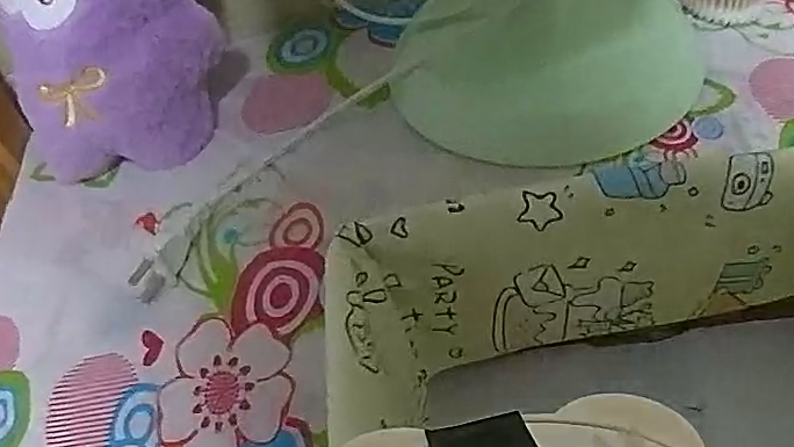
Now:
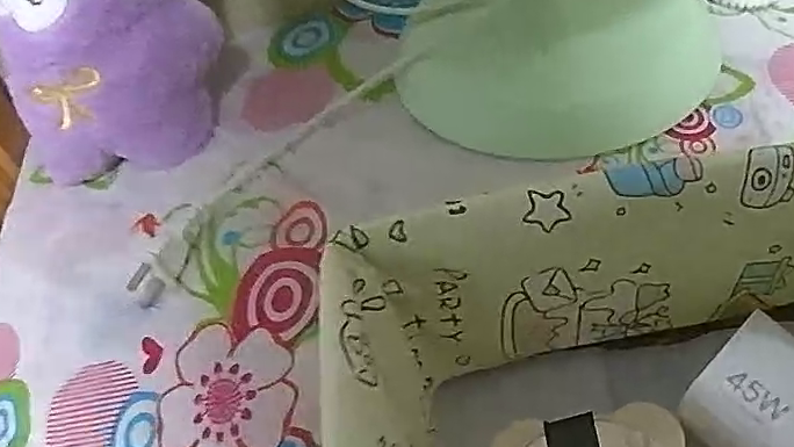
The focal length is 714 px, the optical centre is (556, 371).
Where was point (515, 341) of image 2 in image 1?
[506, 336]
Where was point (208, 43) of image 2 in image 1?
[210, 47]
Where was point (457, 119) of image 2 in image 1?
[451, 126]
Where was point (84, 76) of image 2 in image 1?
[90, 75]
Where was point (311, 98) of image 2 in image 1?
[309, 103]
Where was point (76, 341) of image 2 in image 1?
[77, 334]
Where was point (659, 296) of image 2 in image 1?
[643, 294]
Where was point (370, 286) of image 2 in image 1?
[372, 279]
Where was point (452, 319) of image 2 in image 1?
[447, 313]
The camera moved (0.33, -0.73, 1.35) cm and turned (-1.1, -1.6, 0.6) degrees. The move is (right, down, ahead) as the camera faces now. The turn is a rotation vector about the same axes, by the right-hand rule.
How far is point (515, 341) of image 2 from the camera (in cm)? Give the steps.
Match in image 1: (506, 336)
Lens distortion: small
Without the rotation = (506, 336) rotated by (1.1, 1.6, -0.6) degrees = (526, 323)
Disparity in y = 323 - 341 = -18 px
Pixels from centre = 323 - 371 = -48 px
Depth = (focal length * move down - pixels from centre * move ahead) / disparity = (714 * (-0.73) - (-48) * 1.35) / (-18) = (-521.22 - (-64.8)) / (-18) = -456.42 / (-18) = 25.4 cm
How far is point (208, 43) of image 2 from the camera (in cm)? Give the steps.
Match in image 1: (210, 47)
Lens distortion: too large to triangulate
Depth by eye ~ 31.3 cm
